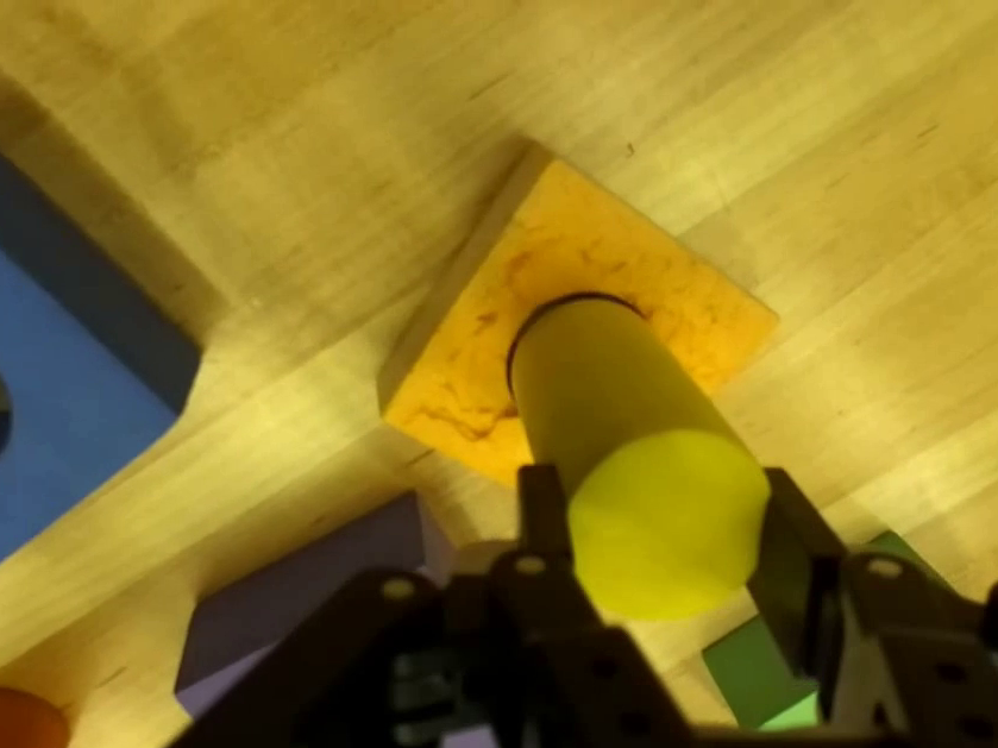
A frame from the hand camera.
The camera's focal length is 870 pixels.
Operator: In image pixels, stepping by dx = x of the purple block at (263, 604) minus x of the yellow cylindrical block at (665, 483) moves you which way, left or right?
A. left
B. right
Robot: A
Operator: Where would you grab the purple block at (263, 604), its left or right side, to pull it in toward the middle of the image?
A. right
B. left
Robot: A
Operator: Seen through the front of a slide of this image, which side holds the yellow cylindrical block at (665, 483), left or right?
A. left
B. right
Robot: B
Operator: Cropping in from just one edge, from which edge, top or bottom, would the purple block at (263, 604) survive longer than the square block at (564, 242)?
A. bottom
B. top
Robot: B
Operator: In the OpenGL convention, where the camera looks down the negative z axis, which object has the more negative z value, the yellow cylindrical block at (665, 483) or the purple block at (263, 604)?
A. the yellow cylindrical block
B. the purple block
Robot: B
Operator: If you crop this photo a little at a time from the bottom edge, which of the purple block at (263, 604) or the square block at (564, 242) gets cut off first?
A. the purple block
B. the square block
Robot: A
